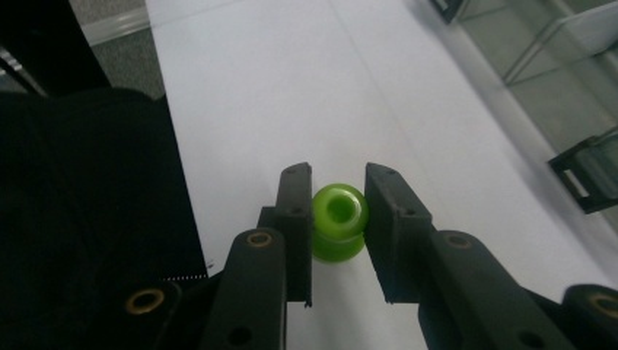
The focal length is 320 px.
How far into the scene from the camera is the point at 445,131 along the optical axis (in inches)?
6.24

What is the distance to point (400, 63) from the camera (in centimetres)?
17.5

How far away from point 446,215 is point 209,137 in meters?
0.121

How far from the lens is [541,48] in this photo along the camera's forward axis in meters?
0.133

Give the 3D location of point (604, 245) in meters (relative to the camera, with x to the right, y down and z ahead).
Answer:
(0.127, 0.031, 0.135)

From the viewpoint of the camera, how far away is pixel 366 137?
0.159m

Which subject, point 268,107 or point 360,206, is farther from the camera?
point 268,107

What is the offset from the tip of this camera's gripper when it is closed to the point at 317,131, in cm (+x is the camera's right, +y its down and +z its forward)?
(-0.4, -2.8, 4.9)

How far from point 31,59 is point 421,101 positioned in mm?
359

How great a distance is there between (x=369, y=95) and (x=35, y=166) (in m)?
0.188

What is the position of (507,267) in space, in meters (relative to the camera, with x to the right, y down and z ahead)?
(0.085, 0.040, 0.134)

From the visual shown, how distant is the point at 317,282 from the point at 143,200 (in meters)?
0.105

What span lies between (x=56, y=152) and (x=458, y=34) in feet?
0.789

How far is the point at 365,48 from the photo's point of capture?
18.0 centimetres

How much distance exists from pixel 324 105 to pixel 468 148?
7.5 centimetres

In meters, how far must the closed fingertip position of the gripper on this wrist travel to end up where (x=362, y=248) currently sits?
0.033

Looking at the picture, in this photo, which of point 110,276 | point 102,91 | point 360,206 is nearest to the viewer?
point 360,206

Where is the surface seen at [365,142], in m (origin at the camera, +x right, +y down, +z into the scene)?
(0.028, -0.016, 0.158)

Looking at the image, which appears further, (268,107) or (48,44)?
(48,44)

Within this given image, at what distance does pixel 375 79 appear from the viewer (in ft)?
0.563

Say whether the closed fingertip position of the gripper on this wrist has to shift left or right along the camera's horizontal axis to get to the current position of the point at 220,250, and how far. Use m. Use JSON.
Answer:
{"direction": "left", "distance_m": 0.048}

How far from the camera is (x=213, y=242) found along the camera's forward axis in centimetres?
14.3

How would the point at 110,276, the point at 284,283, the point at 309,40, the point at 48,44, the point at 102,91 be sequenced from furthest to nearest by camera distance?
the point at 48,44 → the point at 102,91 → the point at 309,40 → the point at 110,276 → the point at 284,283

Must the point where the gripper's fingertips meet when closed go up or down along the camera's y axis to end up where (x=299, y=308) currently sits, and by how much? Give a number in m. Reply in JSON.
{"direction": "down", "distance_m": 0.049}

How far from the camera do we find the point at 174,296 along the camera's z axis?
5.8 cm

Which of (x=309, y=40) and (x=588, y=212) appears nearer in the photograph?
(x=588, y=212)

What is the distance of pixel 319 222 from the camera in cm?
9.8
